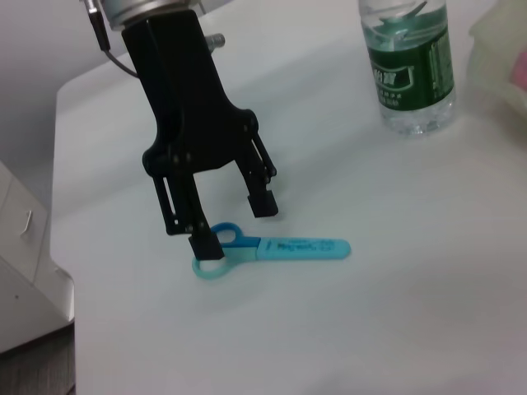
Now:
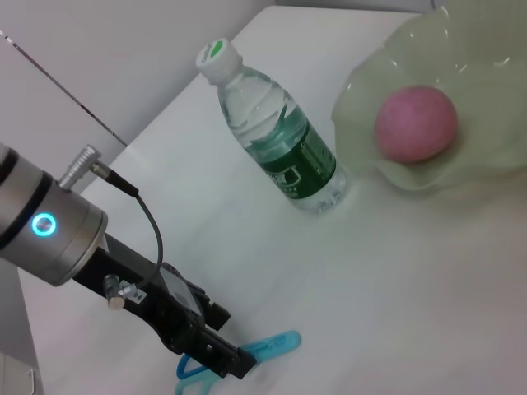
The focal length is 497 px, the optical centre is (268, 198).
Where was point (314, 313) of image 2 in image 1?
[373, 231]
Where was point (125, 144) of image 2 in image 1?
[205, 10]
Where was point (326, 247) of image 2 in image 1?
[407, 171]
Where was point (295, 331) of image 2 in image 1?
[345, 241]
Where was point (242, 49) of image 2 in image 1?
out of view
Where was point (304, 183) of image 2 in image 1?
[413, 92]
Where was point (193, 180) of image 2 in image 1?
[273, 65]
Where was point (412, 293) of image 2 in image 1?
[497, 245]
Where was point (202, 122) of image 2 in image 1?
[300, 11]
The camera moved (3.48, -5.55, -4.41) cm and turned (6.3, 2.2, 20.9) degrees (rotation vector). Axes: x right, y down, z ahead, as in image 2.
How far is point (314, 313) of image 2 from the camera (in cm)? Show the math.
In image 1: (373, 231)
Lens distortion: small
With the camera's turn undone = (373, 231) rotated by (-6.3, -2.2, -20.9) degrees = (369, 248)
Shift in y = 248 − 313 = -65 px
Pixels from centre = 248 − 198 = 50 px
Depth = (focal length × move down − pixels from centre × move ahead) / shift = (497 × (-5.55) − 50 × (-4.41)) / (-65) = (-2758.35 − (-220.5)) / (-65) = -2537.85 / (-65) = 39.0 cm
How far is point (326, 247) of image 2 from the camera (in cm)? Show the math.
In image 1: (407, 171)
Lens distortion: small
With the camera's turn undone = (407, 171) rotated by (-6.3, -2.2, -20.9) degrees = (378, 181)
Shift in y = 181 − 247 = -66 px
Pixels from centre = 181 − 198 = -17 px
Depth = (focal length × move down − pixels from centre × move ahead) / shift = (497 × (-5.55) − (-17) × (-4.41)) / (-66) = (-2758.35 − 74.97) / (-66) = -2833.32 / (-66) = 42.9 cm
